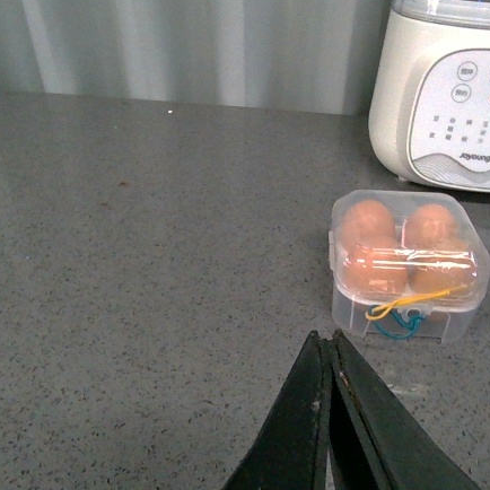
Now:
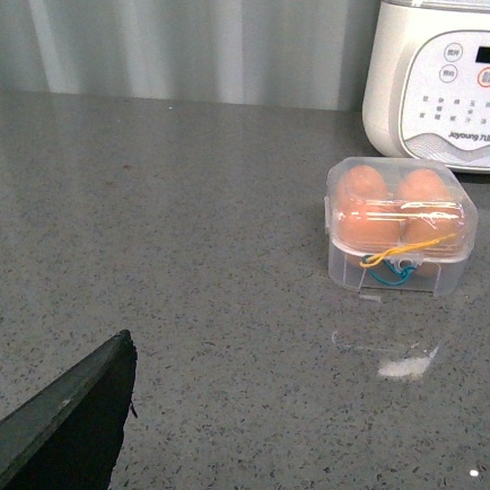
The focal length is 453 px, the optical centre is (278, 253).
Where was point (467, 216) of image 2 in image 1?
[480, 265]
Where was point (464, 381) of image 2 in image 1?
[473, 448]
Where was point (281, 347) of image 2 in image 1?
hidden
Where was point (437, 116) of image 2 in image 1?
[448, 137]
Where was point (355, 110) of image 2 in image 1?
[361, 114]
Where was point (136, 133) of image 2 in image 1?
[133, 142]
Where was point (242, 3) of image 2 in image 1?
[244, 3]
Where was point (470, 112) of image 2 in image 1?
[482, 133]
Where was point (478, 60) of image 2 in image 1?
out of view
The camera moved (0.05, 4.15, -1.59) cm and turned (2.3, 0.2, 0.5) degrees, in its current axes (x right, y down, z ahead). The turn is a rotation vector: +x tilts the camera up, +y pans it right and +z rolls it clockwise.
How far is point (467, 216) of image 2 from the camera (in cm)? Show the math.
Same point in image 1: (480, 265)
Lens distortion: small
With the camera's turn undone = (480, 265) rotated by (-2.3, -0.2, -0.5) degrees = (479, 281)
Shift in y = 281 - 216 = 65 px
Pixels from centre = 281 - 253 = 28 px
Depth = (focal length · move down - pixels from centre · move ahead) / shift = (453 · 4.15 - 28 · (-1.59)) / 65 = (1879.95 - (-44.52)) / 65 = 1924.47 / 65 = 29.6 cm
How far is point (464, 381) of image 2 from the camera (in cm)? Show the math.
Same point in image 1: (473, 448)
Lens distortion: small
With the camera's turn undone = (473, 448) rotated by (-2.3, -0.2, -0.5) degrees = (476, 468)
Shift in y = 468 - 381 = 87 px
Pixels from centre = 468 - 253 = 215 px
Depth = (focal length · move down - pixels from centre · move ahead) / shift = (453 · 4.15 - 215 · (-1.59)) / 87 = (1879.95 - (-341.85)) / 87 = 2221.8 / 87 = 25.5 cm
